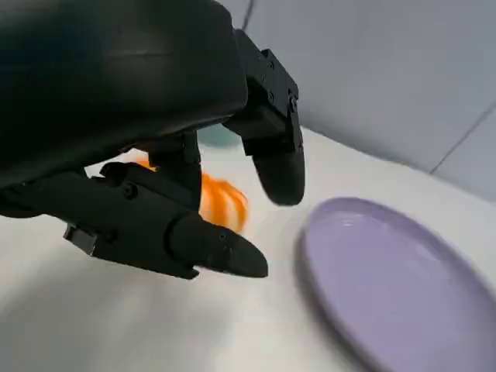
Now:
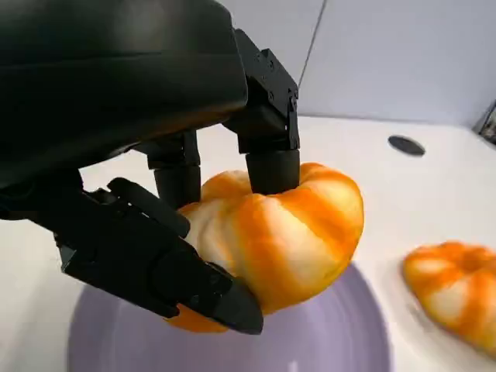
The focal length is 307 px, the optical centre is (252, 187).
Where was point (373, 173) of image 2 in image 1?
out of view
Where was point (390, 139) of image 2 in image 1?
out of view
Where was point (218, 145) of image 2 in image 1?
[376, 168]
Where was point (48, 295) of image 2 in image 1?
[273, 217]
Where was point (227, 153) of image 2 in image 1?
[383, 175]
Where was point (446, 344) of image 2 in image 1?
out of view
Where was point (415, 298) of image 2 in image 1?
out of view
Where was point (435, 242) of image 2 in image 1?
out of view
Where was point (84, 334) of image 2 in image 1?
[303, 247]
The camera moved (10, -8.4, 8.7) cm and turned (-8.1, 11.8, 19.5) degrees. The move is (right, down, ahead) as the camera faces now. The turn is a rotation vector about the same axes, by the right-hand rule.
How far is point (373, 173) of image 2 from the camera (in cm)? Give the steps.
In image 1: out of view, so can't triangulate
Estimated depth ≈ 38.4 cm
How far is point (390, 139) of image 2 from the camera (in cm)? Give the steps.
In image 1: out of view, so can't triangulate
Estimated depth ≈ 46.2 cm
